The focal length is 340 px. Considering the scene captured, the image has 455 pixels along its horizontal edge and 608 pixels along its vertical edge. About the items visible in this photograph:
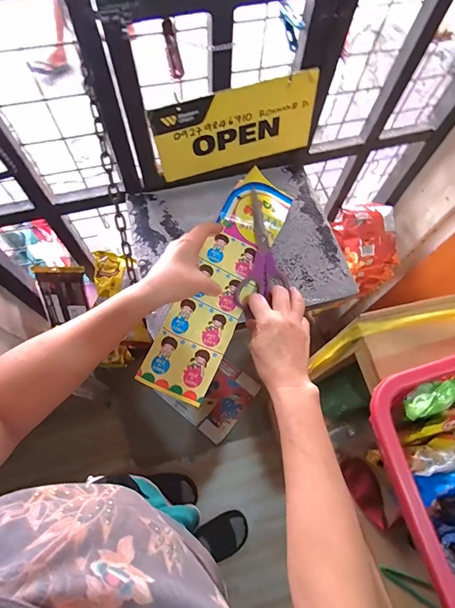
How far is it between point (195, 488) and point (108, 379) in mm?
495

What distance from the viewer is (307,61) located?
0.427 metres

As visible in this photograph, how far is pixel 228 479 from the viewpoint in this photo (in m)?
1.218

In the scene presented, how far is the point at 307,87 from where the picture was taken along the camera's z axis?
0.454 metres

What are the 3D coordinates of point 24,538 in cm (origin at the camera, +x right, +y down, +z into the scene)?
(-13.0, 15.0, 21.9)

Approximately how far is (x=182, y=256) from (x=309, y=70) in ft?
0.946

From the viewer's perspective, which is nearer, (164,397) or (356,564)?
(356,564)

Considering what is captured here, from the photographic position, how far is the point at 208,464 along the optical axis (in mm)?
1227

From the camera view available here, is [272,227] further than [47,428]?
No

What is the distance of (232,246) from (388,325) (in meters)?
0.251

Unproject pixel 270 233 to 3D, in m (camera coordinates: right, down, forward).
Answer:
(0.065, -0.105, 0.513)

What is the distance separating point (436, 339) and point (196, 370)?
0.349m

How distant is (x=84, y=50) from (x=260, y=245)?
0.297 m

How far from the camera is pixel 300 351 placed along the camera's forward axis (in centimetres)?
40.2

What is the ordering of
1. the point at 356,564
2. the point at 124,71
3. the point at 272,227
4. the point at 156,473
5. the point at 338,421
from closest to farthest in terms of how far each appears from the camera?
1. the point at 356,564
2. the point at 124,71
3. the point at 272,227
4. the point at 338,421
5. the point at 156,473

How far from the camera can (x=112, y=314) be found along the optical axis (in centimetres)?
36.7

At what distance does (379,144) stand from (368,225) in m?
0.179

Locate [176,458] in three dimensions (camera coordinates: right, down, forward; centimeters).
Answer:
(-18.2, 55.3, 122.8)

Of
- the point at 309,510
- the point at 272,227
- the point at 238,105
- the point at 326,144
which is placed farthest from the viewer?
the point at 326,144

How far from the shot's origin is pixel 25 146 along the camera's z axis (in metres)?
0.451

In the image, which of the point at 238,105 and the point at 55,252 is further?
the point at 55,252

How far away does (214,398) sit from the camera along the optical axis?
51.62 inches

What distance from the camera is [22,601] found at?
0.187 m
